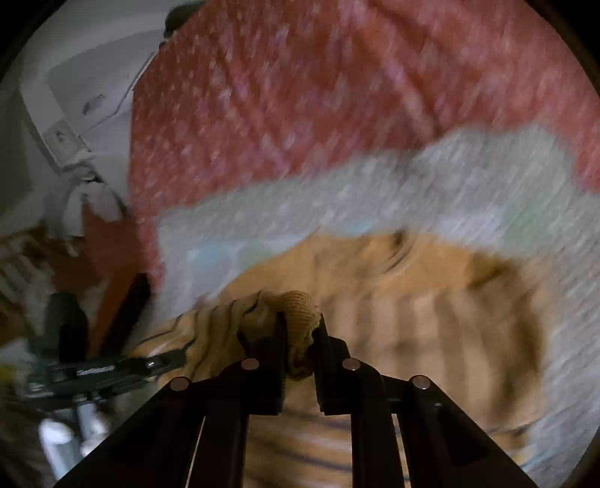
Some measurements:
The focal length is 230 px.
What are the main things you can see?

A striped garment, red and grey fabric, black gripper fingers, and another gripper

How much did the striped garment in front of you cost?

I can't tell what the striped garment cost from a photo.

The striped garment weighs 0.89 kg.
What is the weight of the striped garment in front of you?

0.89 kg

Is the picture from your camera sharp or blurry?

Blurry

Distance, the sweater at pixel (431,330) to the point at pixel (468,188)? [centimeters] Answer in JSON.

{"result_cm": 18.3}

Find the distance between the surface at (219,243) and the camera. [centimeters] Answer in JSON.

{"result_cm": 41.9}

